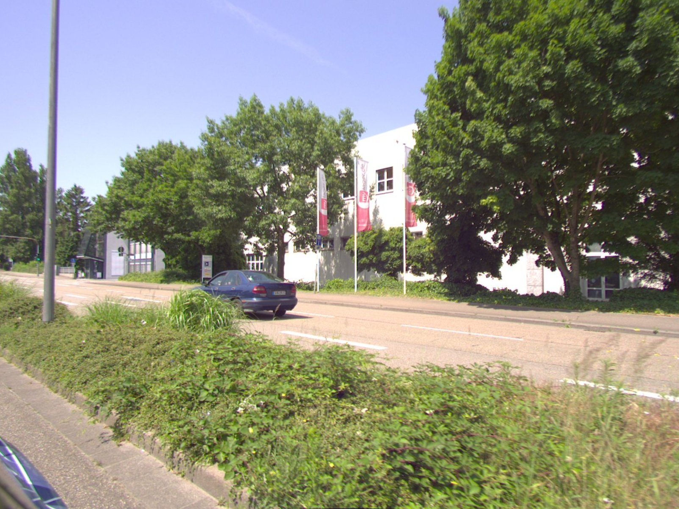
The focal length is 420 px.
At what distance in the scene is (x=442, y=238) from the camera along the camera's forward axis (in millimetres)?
20431

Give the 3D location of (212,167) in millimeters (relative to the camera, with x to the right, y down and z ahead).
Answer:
(-8246, -5506, 27797)

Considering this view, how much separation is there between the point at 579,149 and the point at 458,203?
542 cm

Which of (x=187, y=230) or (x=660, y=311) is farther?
(x=187, y=230)

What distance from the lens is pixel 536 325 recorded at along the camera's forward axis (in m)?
11.4

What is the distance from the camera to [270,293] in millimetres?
11120

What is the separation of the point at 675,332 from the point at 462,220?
33.8 feet

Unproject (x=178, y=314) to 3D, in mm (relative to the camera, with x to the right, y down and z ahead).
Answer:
(-4931, 1773, 13139)

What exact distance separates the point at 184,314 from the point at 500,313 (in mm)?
9896

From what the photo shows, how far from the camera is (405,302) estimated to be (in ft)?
58.2

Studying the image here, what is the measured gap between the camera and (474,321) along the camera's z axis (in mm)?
12559

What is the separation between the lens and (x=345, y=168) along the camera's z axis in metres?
34.3

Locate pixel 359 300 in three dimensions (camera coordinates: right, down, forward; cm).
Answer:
(91, 200, 1872)

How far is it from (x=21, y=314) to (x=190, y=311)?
549 centimetres

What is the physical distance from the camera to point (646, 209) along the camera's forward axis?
14.3 m

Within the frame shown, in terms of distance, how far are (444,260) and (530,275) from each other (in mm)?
8418

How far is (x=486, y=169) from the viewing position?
13983 millimetres

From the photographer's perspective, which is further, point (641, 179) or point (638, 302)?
point (638, 302)

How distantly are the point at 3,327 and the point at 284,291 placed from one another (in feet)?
18.4

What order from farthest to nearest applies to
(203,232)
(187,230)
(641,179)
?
(187,230), (203,232), (641,179)

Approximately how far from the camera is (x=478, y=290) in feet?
70.1

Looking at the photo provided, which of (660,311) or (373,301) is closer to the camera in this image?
(660,311)

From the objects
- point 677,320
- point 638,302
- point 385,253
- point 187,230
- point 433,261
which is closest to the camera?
point 677,320
